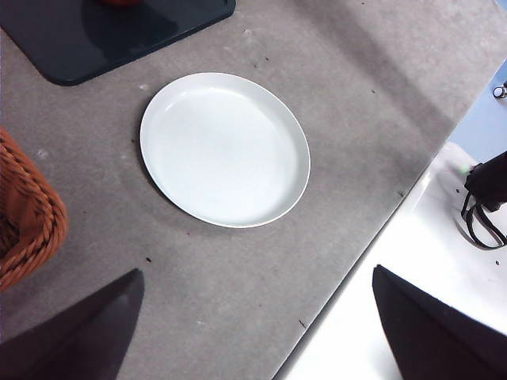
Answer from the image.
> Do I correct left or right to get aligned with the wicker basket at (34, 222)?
left
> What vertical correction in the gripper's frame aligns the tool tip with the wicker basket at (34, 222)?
down: 4 centimeters
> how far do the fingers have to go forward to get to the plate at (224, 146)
28 centimeters
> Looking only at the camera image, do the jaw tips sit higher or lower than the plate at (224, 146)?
lower
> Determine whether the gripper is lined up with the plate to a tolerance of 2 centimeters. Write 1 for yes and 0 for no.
0
